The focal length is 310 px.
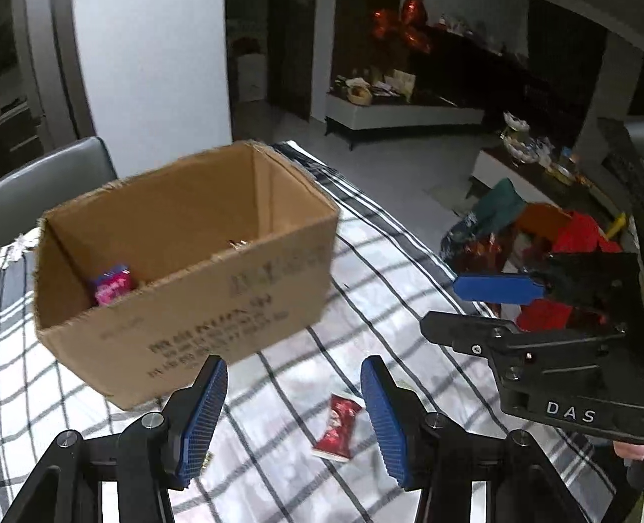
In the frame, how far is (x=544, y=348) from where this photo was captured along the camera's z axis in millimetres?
95

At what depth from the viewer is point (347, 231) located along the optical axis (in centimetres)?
44.4

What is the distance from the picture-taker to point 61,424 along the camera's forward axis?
0.650ft

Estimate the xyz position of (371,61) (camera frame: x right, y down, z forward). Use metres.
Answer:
(0.455, -1.698, 2.178)

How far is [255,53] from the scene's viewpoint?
9.114 feet

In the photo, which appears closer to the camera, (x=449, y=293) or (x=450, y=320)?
(x=450, y=320)

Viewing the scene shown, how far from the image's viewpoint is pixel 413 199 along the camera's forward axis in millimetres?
1900

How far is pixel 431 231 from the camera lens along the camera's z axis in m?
1.690

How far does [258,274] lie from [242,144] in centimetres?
15.7

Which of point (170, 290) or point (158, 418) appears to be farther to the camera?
point (170, 290)

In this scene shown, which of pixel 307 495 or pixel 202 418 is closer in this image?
pixel 202 418

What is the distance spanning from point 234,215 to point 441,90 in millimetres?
3134

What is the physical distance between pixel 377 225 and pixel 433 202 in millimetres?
1619

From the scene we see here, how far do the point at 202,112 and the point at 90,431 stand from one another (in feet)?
4.302

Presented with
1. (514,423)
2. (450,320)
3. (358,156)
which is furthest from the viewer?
(358,156)

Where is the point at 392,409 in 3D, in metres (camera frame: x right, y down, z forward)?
(0.023, 0.046, 0.086)

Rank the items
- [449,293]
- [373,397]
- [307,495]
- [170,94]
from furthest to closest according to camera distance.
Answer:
1. [170,94]
2. [449,293]
3. [307,495]
4. [373,397]

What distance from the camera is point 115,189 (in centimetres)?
23.3

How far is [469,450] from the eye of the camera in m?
0.065

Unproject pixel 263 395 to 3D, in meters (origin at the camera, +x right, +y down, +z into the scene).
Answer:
(-0.054, 0.127, 0.266)

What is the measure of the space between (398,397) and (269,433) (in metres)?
0.199

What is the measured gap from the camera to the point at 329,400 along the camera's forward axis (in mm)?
270

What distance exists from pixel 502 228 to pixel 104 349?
23.52 inches
